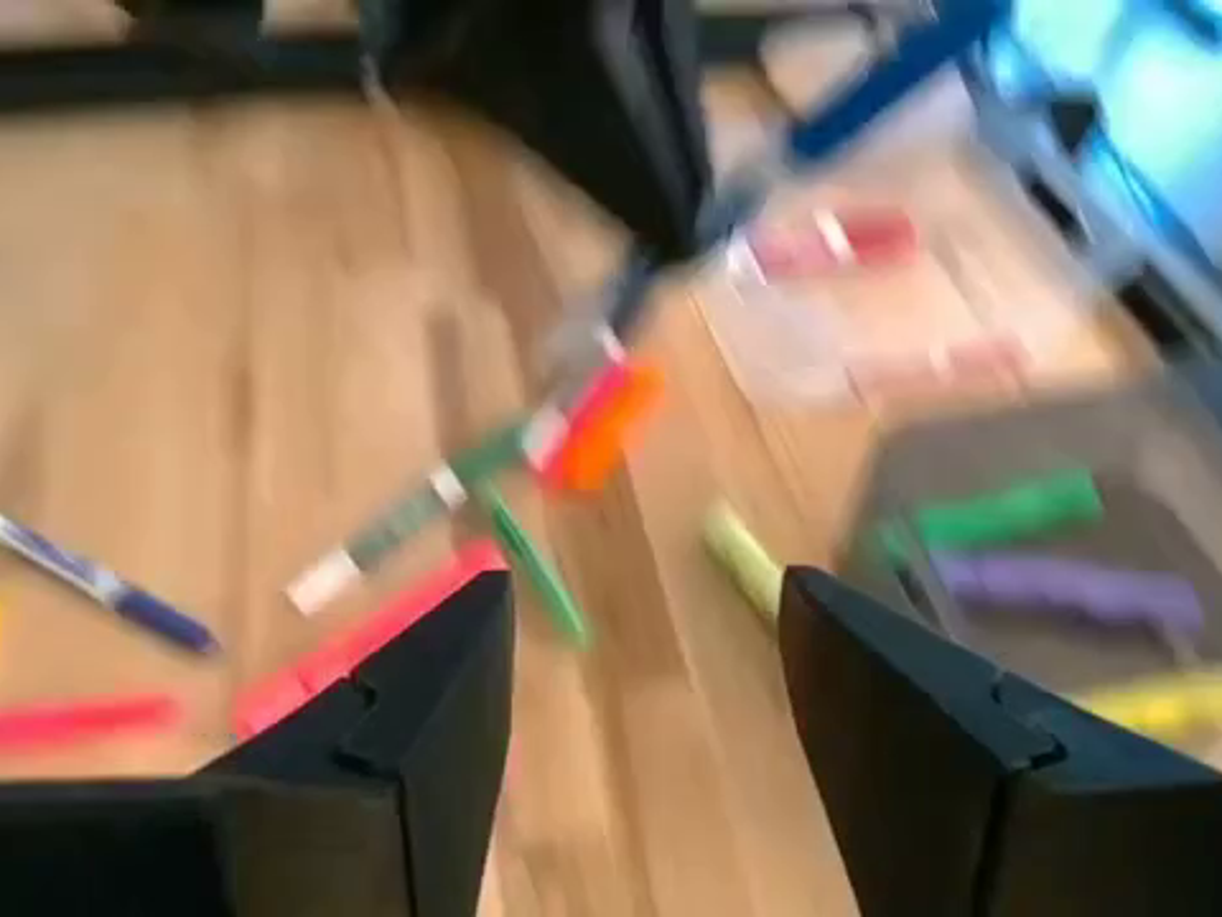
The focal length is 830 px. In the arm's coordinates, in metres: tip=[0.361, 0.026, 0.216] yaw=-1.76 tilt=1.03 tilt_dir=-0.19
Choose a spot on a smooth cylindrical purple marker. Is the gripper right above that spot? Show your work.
Smooth cylindrical purple marker: at (1126, 597)
Where the gripper would land: (613, 914)
Gap right in the image ~ 0.220 m
Gap up in the image ~ 0.115 m
Image right, in the arm's axes = (cos(yaw), sin(yaw)) = (cos(-1.76), sin(-1.76)) = (-0.188, -0.982)
Image up, in the arm's axes = (-sin(yaw), cos(yaw)) = (0.982, -0.188)
Move = gap right * image right + gap up * image up = 0.220 * (-0.188, -0.982) + 0.115 * (0.982, -0.188) = (0.072, -0.238) m
New position = tip + move = (0.361, 0.026) + (0.072, -0.238) = (0.433, -0.212) m
Length of the move = sqrt(0.072**2 + (-0.238)**2) = 0.249 m
Lined up (within 0.02 m)? 0.249 >= 0.02, so no
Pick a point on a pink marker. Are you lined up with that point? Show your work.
Pink marker: at (34, 727)
Where the gripper would land: (613, 914)
Gap right in the image ~ -0.217 m
Gap up in the image ~ 0.058 m
Image right, in the arm's axes = (cos(yaw), sin(yaw)) = (cos(-1.76), sin(-1.76)) = (-0.188, -0.982)
Image up, in the arm's axes = (-sin(yaw), cos(yaw)) = (0.982, -0.188)
Move = gap right * image right + gap up * image up = -0.217 * (-0.188, -0.982) + 0.058 * (0.982, -0.188) = (0.098, 0.202) m
New position = tip + move = (0.361, 0.026) + (0.098, 0.202) = (0.459, 0.228) m
Length of the move = sqrt(0.098**2 + 0.202**2) = 0.225 m
Lined up (within 0.02 m)? 0.225 >= 0.02, so no
